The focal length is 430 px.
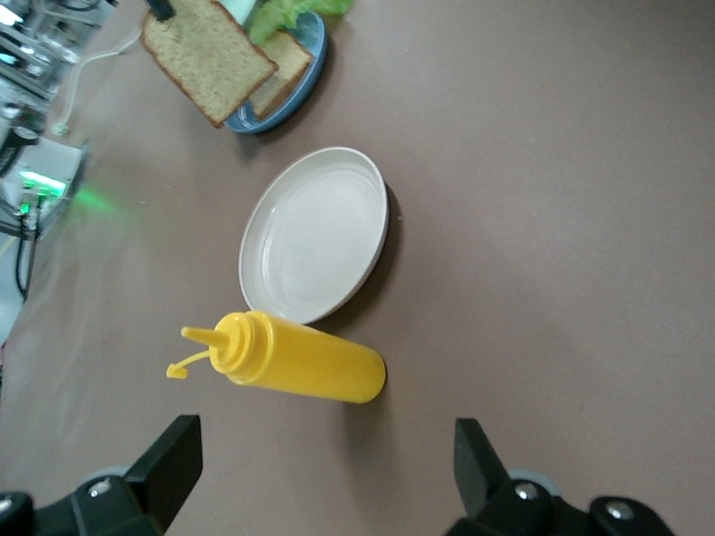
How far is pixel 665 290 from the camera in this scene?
0.27 metres

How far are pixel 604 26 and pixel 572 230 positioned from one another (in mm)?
183

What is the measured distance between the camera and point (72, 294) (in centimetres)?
81.1

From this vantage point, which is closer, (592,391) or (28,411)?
(592,391)

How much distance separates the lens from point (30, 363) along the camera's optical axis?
0.81 m

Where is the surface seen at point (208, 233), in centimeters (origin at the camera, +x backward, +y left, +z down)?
(-60.2, 21.2, -5.0)

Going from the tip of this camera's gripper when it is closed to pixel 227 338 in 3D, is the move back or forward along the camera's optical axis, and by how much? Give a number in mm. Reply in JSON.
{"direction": "forward", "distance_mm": 93}

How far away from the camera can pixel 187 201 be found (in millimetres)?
668

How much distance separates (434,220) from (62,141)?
1.29m

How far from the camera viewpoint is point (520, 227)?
33.7 centimetres

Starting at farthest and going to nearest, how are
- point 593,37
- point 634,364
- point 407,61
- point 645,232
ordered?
point 407,61 > point 593,37 > point 645,232 > point 634,364

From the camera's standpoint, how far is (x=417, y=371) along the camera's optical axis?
34.7cm

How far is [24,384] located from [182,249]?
47.2 cm

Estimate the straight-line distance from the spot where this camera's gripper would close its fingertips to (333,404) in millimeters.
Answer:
227

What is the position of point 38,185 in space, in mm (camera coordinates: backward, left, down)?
(-1005, 755, -197)

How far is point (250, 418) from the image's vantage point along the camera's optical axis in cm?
43.5

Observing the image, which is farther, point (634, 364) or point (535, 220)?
point (535, 220)

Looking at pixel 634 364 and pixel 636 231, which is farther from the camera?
pixel 636 231

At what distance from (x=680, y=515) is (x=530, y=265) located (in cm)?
16.9

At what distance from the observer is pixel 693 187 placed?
0.28 m

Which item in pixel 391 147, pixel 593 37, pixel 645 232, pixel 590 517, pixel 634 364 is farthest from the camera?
pixel 391 147

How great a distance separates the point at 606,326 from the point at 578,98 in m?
0.19

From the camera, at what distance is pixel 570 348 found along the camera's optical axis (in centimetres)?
28.7

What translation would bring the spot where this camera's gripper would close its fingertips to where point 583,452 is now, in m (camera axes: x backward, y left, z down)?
(-0.099, -0.148, 0.053)

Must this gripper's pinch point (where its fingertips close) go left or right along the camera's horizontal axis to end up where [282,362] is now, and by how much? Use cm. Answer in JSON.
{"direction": "left", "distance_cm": 3.7}

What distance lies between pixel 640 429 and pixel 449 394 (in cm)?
12.2

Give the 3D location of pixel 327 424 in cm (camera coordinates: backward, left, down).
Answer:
(-37.8, 2.8, 13.6)
